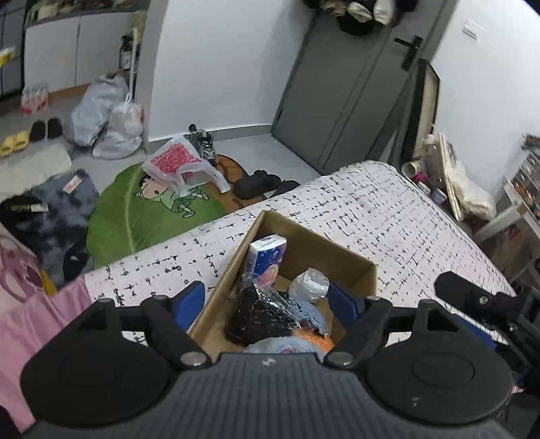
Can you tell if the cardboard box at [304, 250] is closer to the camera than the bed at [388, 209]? Yes.
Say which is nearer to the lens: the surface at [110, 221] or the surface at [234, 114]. surface at [110, 221]
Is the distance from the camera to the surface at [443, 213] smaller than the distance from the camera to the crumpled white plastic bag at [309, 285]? No.
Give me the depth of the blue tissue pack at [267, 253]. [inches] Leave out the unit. 10.1
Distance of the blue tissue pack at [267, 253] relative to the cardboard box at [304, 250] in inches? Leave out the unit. 2.3
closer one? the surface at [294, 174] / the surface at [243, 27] surface at [243, 27]
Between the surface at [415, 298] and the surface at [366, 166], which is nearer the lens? surface at [415, 298]
